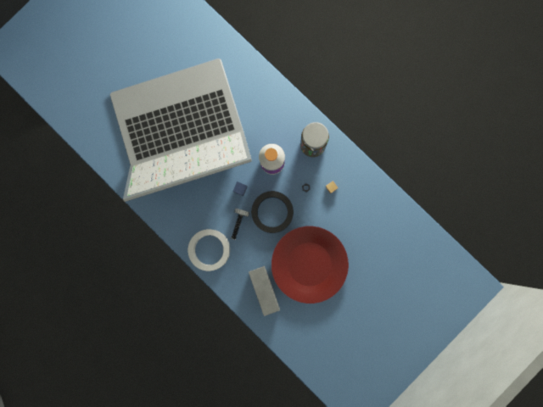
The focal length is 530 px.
<question>Looking at this photo, what's the depth of the bolt at (238, 221)?
A: 275 centimetres
B: 30 centimetres
C: 132 centimetres
D: 63 centimetres</question>
<answer>C</answer>
<question>Looking at this photo, what's the depth of the laptop at (179, 128)?
A: 67 centimetres
B: 135 centimetres</question>
<answer>B</answer>
<question>Looking at this photo, what's the depth of the bottle at (271, 158)?
A: 61 centimetres
B: 123 centimetres</question>
<answer>B</answer>
